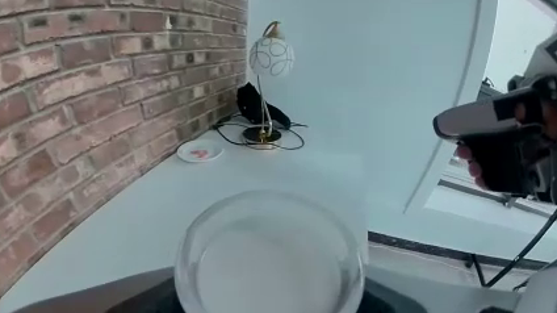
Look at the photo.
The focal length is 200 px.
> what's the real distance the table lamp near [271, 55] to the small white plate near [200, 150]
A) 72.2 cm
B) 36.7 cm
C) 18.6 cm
B
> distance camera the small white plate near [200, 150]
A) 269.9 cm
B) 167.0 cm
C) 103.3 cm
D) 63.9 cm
D
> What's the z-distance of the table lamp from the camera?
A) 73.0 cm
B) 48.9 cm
B
